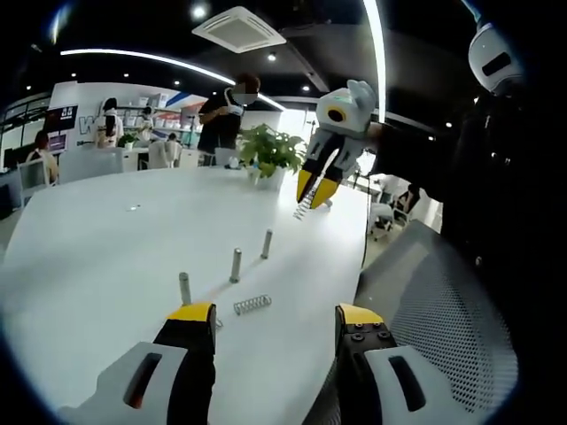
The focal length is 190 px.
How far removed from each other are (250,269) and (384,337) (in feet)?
0.915

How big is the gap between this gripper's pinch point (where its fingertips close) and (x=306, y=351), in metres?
0.125

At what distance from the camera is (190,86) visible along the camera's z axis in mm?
3733

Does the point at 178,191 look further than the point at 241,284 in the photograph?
Yes

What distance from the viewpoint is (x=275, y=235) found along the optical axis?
47.2 cm

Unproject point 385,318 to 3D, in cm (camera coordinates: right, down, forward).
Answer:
(15.8, 14.8, 22.1)

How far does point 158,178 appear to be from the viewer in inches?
31.05

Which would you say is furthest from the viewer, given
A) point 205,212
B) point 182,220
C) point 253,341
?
point 205,212

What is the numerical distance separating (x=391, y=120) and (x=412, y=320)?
551.0 centimetres

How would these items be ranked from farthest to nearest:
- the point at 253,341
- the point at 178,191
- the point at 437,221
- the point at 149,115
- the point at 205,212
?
the point at 149,115 > the point at 437,221 > the point at 178,191 > the point at 205,212 > the point at 253,341

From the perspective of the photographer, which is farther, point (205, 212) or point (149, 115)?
point (149, 115)

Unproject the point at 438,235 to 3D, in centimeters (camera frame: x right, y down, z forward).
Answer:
(26.9, 2.8, 23.6)

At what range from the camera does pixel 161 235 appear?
0.343 meters

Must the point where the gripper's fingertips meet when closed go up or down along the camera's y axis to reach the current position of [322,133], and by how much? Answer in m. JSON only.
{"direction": "up", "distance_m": 0.197}

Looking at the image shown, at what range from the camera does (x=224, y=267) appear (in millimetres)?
308

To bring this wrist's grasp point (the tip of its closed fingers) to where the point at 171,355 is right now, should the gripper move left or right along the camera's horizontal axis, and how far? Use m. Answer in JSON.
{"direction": "left", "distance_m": 0.048}

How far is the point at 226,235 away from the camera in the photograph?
1.365 feet

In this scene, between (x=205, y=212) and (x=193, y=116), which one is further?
(x=193, y=116)

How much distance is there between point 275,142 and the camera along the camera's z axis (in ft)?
2.848

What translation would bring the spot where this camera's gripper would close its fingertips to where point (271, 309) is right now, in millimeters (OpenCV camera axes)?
(-17, 68, 128)

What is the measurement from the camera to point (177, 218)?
437 millimetres

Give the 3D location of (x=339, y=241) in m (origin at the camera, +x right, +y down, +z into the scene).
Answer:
(0.169, 0.062, 0.518)

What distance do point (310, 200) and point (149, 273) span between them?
27.8cm

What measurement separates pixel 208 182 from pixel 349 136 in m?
0.775

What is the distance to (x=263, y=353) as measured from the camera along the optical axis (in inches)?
6.82

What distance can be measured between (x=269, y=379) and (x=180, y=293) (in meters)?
0.167

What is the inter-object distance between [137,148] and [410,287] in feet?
12.026
